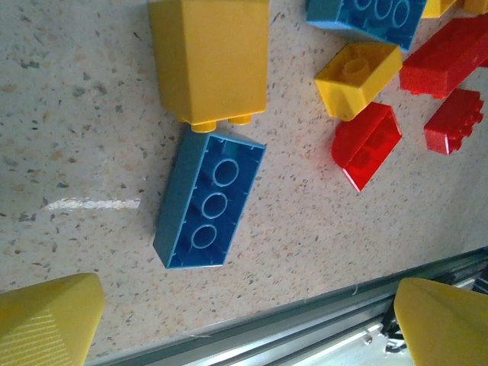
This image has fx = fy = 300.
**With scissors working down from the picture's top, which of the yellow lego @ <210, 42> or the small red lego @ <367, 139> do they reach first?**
the yellow lego

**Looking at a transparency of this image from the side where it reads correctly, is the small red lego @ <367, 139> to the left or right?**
right

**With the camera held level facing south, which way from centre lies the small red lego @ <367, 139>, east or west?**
west

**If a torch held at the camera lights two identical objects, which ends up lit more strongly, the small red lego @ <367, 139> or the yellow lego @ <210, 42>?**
the yellow lego

